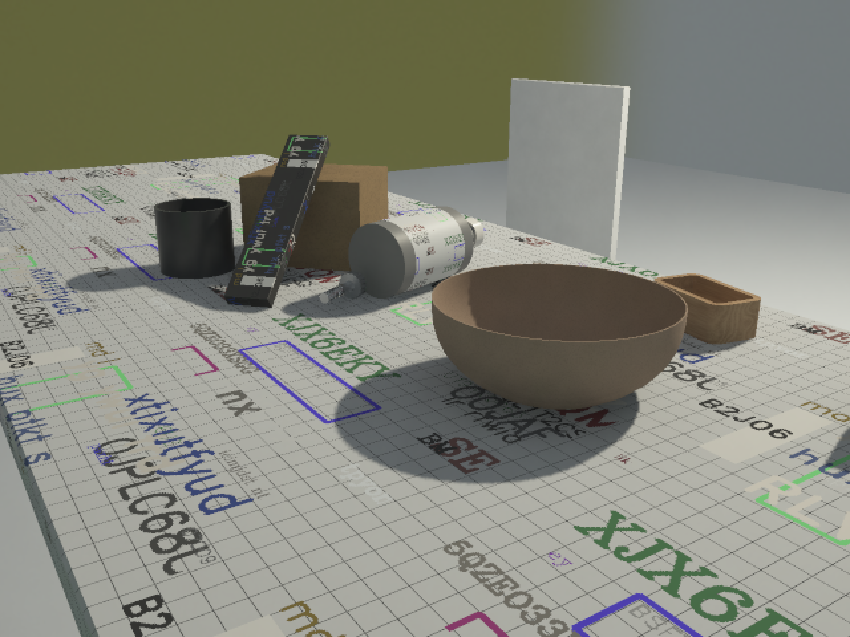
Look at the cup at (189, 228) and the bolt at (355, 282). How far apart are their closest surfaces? Approx. 5.5 in.
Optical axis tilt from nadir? Approx. 71°.
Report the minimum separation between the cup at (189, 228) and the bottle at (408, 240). Approx. 5.4 in.
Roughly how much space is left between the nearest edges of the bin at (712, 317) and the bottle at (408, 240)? Approx. 6.9 in.
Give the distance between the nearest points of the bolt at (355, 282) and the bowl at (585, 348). Approx. 5.6 in.
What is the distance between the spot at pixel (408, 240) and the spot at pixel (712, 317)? Approx. 10.2 in.
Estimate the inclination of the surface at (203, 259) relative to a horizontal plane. Approx. 90°.
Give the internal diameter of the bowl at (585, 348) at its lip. Approx. 6.5 in.
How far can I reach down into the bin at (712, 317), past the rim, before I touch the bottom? Approx. 1.0 in.
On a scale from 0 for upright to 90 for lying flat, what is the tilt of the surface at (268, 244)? Approx. 55°.
